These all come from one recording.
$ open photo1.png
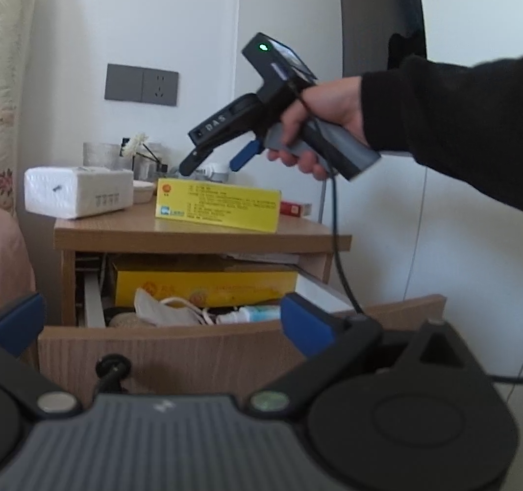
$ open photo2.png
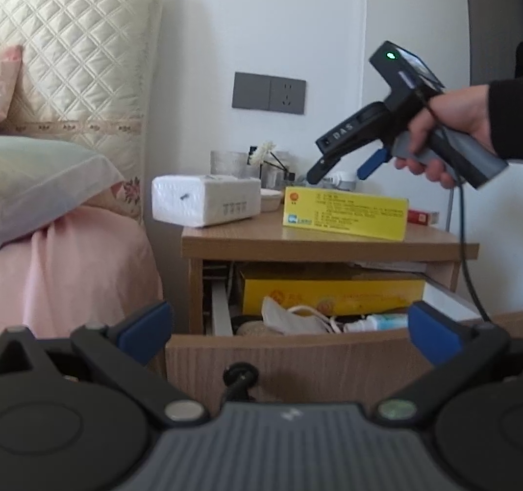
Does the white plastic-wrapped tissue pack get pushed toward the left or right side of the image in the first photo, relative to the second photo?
left
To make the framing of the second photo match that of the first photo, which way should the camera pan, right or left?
right
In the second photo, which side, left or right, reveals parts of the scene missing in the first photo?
left
